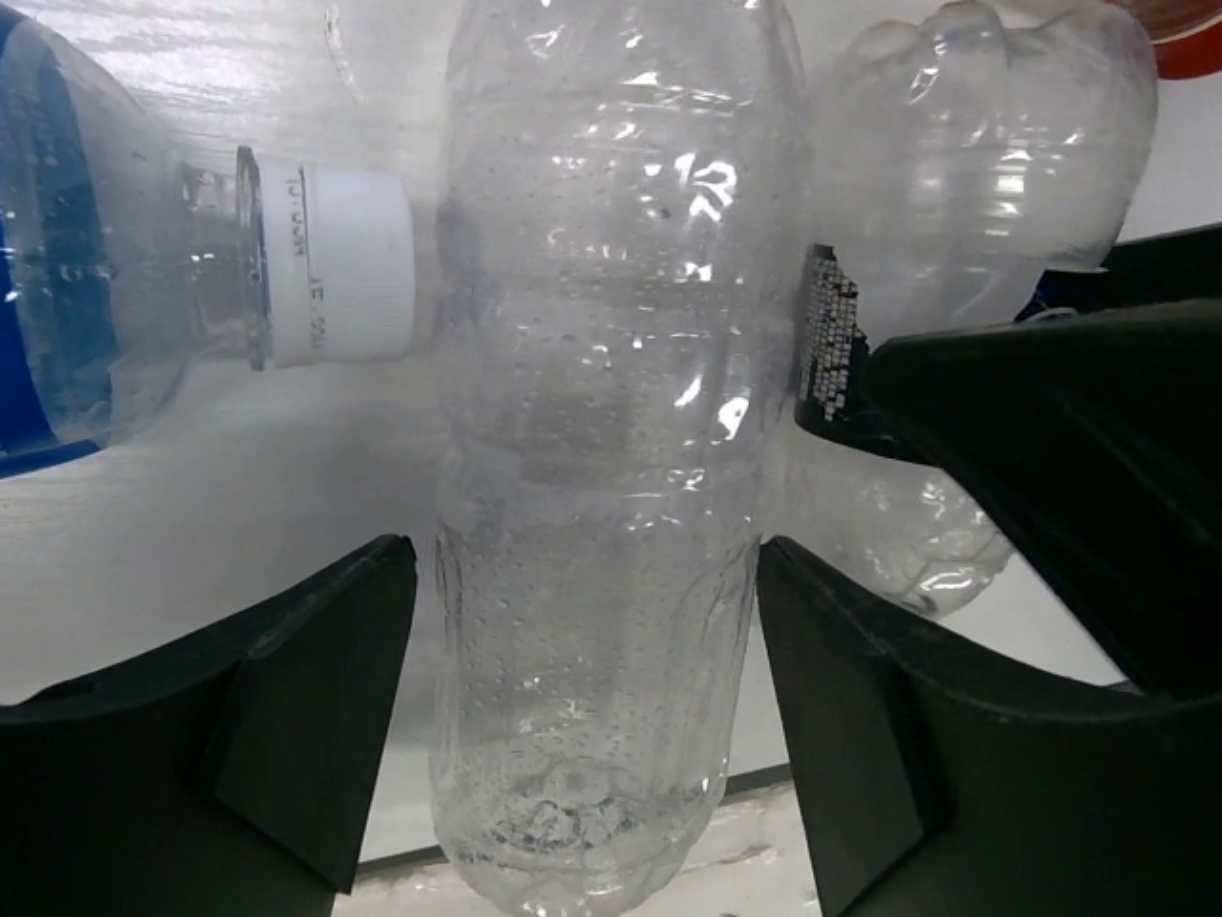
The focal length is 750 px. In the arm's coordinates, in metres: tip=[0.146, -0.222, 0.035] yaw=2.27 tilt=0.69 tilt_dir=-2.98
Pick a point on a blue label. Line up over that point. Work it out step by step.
Blue label: at (44, 148)
Going straight down, the gripper lands at: (587, 550)
Offset right in the picture ≈ -0.071 m
Offset up in the picture ≈ 0.070 m
Picture right, in the arm's axes = (cos(yaw), sin(yaw)) = (cos(2.27), sin(2.27)) = (-0.644, 0.765)
Picture up, in the arm's axes = (-sin(yaw), cos(yaw)) = (-0.765, -0.644)
Move = offset right × picture right + offset up × picture up = -0.071 × (-0.644, 0.765) + 0.070 × (-0.765, -0.644) = (-0.008, -0.099) m
Target = tip + move = (0.146, -0.222) + (-0.008, -0.099) = (0.138, -0.321) m
Distance to move = √((-0.008)² + (-0.099)²) = 0.099 m
Lined up to begin with (within 0.02 m)? 0.099 ≥ 0.02, so no
